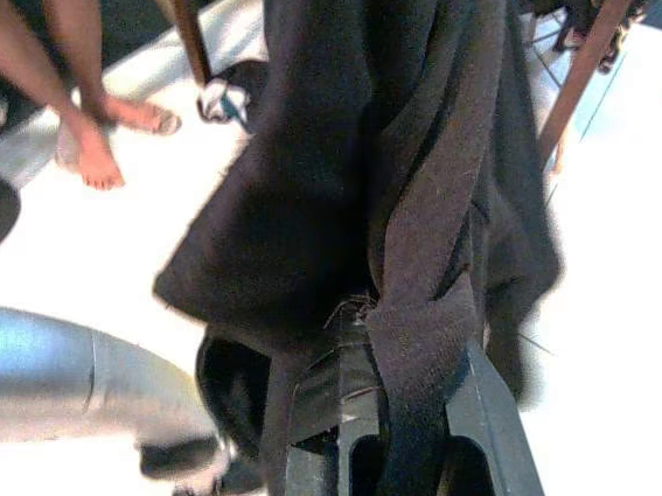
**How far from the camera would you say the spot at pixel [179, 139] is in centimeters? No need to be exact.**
121 centimetres

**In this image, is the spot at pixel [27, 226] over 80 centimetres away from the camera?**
Yes

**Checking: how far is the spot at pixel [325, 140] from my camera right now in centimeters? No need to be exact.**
9 centimetres

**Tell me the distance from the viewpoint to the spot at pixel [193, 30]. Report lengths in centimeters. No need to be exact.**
117 centimetres

